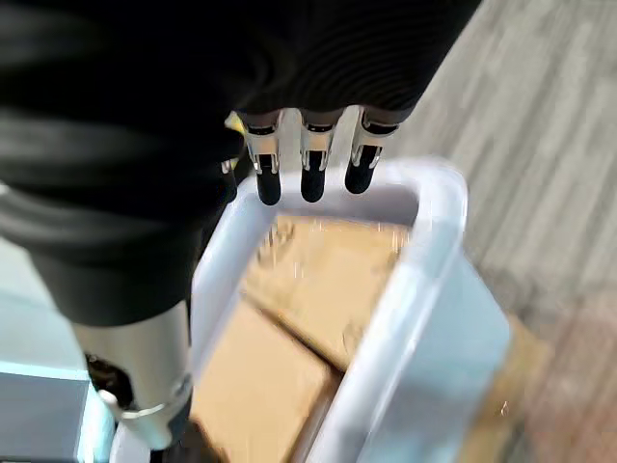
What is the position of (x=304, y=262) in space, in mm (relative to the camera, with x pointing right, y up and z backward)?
(13, -20, -371)

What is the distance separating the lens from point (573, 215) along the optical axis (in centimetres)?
53.2

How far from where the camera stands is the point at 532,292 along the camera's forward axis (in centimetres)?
53.2

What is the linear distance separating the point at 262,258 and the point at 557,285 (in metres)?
0.488

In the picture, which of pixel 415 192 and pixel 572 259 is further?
pixel 572 259

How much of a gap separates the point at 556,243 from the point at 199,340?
0.643 metres

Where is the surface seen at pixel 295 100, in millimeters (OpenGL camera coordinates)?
(0, 39, -81)

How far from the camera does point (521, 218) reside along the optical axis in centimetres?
60.2

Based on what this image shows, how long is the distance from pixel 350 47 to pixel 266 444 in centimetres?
38.2

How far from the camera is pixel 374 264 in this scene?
282 millimetres

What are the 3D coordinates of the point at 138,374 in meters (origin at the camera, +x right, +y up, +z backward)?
(-0.035, -0.029, -0.069)

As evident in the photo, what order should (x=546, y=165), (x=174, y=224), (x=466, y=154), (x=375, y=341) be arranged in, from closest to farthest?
(x=174, y=224) → (x=375, y=341) → (x=546, y=165) → (x=466, y=154)

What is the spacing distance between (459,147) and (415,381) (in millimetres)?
726

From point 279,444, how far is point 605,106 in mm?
818

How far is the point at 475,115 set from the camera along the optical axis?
2.574ft

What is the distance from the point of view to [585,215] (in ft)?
1.695

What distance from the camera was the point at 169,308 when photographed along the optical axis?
0.064 m

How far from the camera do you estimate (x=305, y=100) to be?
81 mm

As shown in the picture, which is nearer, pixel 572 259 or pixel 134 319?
pixel 134 319

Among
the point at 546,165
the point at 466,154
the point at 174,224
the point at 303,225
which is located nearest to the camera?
the point at 174,224

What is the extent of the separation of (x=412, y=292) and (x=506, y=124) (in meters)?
0.725

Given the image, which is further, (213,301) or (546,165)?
(546,165)

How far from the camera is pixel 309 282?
13.69 inches
